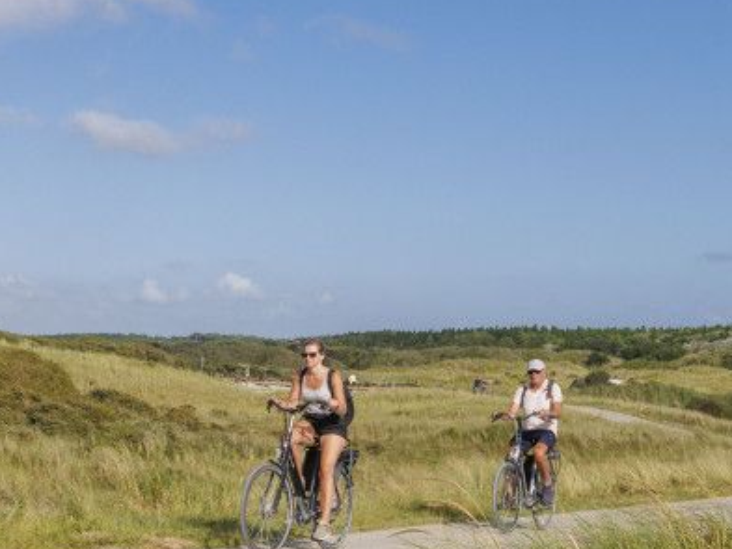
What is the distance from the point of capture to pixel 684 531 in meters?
9.62

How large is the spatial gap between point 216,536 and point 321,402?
1928 mm

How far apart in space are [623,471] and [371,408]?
27043mm

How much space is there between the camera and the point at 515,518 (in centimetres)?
1539

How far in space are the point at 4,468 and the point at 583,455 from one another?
601 inches

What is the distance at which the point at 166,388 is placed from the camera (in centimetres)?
4887

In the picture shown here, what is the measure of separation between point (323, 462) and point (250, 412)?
1268 inches

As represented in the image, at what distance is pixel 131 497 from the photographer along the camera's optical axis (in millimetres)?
17254

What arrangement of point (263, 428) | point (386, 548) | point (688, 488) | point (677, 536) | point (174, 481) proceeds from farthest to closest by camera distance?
point (263, 428) > point (688, 488) > point (174, 481) > point (386, 548) > point (677, 536)

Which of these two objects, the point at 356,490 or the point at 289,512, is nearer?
the point at 289,512

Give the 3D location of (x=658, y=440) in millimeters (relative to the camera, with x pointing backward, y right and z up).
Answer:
(-37867, 7239, -4141)

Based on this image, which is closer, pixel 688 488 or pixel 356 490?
pixel 356 490

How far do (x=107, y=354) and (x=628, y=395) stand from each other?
94.1 feet

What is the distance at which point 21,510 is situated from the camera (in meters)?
14.6

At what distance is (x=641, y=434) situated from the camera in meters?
39.1

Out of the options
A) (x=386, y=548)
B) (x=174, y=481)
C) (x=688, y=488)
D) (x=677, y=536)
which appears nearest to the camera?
(x=677, y=536)

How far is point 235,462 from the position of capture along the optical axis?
22.8 m

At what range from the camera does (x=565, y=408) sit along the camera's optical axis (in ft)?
192

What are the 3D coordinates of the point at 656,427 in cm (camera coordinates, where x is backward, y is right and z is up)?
(-4756, 903, -479)

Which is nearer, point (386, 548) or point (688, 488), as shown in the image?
point (386, 548)

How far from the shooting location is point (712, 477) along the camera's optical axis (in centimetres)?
2647

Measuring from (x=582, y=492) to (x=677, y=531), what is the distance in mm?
12084

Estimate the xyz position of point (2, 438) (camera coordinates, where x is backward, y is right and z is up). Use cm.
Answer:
(-2388, -597, -270)
